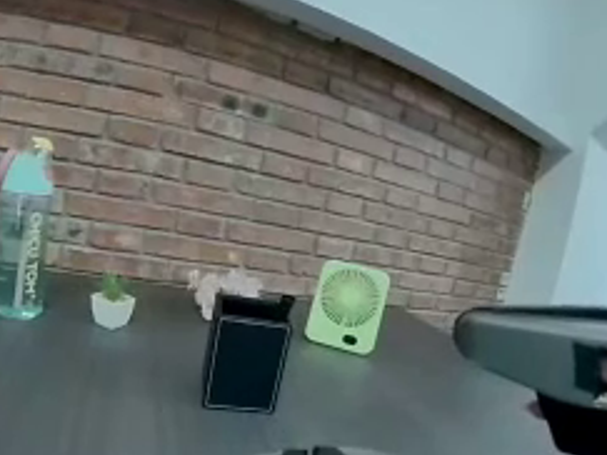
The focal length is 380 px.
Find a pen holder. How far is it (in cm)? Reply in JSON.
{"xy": [248, 343], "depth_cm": 42.4}
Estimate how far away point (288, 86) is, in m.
0.88
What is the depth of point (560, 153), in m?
1.24
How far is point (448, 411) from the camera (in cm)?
55.1
